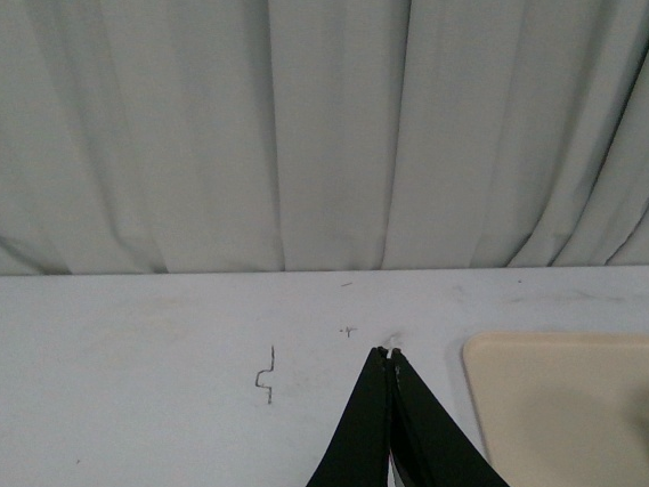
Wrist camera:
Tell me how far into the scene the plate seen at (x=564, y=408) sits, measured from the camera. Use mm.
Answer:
384
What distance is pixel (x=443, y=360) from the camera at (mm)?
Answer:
439
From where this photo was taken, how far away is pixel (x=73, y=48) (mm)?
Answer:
408
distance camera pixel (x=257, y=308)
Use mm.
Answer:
514
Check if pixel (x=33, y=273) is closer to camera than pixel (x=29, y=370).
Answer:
nope
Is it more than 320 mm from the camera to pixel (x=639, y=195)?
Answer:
yep
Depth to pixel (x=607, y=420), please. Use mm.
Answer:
372
